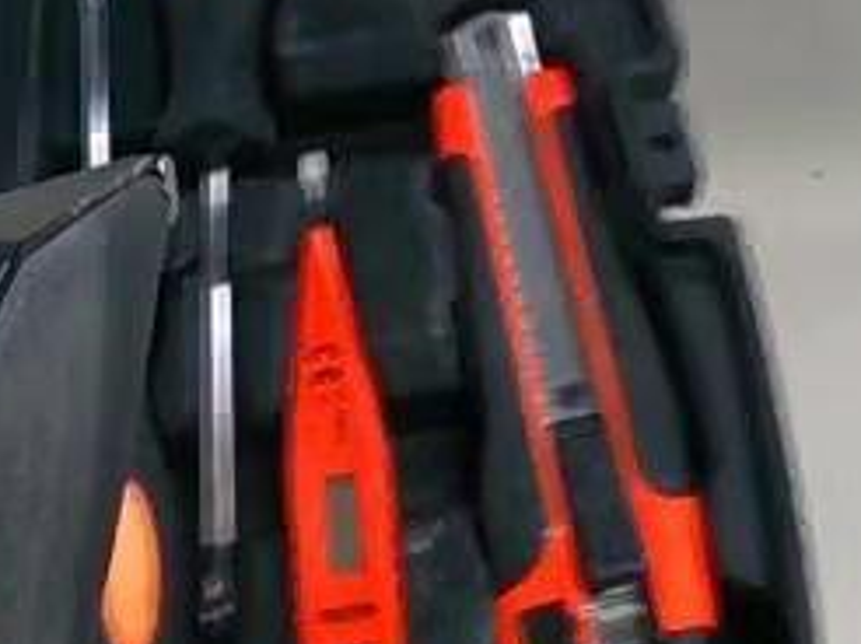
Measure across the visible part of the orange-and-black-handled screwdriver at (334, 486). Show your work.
Actual size ~ 1.9 cm
Edges: (284, 490), (396, 483)
Size in pixels = sqrt((396 - 284)**2 + (490 - 483)**2) = 112 px
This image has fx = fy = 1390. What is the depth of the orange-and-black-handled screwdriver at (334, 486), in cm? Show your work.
Distance = focal length * actual size / size in pixels = 1390 * 1.9 / 112 = 23.6 cm
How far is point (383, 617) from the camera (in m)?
0.222
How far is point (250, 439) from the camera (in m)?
0.244
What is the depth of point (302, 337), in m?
0.252
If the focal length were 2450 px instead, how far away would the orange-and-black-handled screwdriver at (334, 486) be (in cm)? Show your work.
Distance = focal length * actual size / size in pixels = 2450 * 1.9 / 112 = 41.6 cm
